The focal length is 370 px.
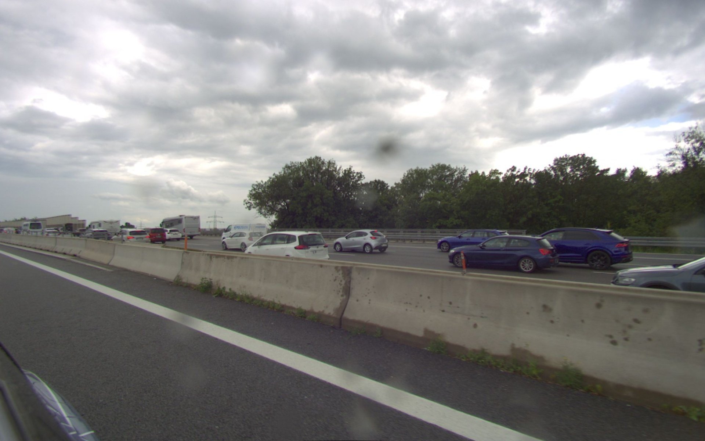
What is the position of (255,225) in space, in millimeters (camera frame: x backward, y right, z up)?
(-31009, -7778, -508)

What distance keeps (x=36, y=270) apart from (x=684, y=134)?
52532mm

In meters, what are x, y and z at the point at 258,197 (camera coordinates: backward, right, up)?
(-76.42, -18.52, 4.34)

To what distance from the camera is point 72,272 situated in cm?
1180

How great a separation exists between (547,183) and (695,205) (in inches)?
1250

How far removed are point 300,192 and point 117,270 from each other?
64100 millimetres

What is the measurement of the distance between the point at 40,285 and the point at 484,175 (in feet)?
250

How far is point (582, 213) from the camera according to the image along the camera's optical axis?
238 feet

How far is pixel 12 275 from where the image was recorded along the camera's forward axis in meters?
11.3

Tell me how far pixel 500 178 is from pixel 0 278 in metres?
74.4

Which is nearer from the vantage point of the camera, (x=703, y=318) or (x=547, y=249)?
(x=703, y=318)

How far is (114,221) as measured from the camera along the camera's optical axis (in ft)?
158

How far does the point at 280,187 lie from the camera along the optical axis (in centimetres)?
7701

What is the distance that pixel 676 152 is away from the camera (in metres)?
42.3

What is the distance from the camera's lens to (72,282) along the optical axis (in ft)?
31.3

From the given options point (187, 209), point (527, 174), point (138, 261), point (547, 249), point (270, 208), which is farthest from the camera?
point (270, 208)

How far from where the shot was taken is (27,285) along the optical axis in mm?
9175

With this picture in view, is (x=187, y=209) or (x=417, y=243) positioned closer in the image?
(x=187, y=209)

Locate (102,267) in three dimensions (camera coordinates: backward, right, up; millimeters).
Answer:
(-12704, -8473, -1619)

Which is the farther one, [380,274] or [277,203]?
[277,203]

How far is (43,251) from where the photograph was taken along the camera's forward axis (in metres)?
21.1

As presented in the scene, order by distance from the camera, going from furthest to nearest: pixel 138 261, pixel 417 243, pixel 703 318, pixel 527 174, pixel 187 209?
pixel 527 174 > pixel 417 243 > pixel 138 261 > pixel 187 209 > pixel 703 318

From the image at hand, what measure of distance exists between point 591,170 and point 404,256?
65926mm
